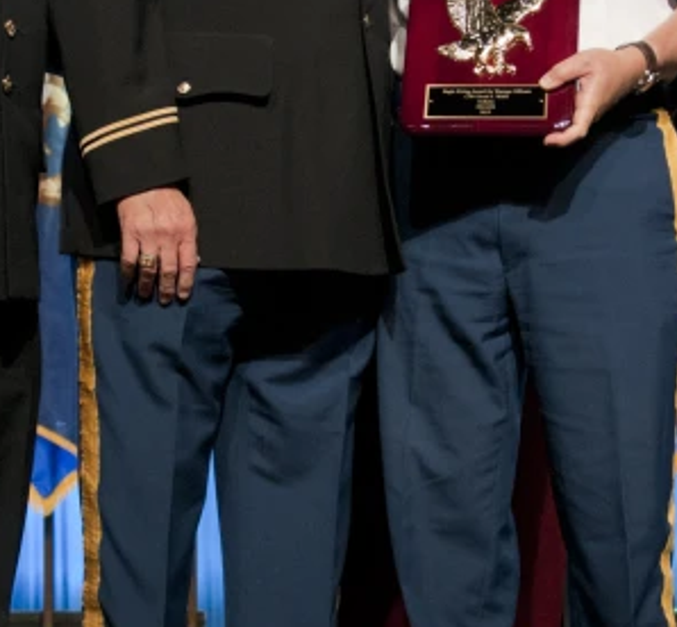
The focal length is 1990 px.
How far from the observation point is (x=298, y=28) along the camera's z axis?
2469 millimetres

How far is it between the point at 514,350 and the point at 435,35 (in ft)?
1.42

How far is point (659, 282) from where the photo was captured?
250 cm

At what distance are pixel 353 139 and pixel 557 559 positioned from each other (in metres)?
0.82

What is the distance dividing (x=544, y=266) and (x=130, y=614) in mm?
666

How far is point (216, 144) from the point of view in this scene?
2459 millimetres

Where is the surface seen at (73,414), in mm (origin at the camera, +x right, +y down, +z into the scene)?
(-641, 244, 4870)

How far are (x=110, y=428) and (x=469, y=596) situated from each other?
1.65ft

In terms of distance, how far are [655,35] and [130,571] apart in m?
0.94

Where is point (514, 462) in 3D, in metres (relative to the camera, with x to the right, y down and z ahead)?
(0.23, 0.19, 2.57)

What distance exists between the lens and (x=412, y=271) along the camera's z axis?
255 centimetres

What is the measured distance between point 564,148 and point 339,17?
1.09 feet

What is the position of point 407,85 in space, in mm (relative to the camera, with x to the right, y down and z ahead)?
(85, -280, 2425)

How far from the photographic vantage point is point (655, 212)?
2.51 meters

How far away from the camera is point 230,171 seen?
8.04 ft

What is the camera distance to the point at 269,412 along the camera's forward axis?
253 cm

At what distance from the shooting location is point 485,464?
2.54m

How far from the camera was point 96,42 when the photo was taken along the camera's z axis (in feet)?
7.93
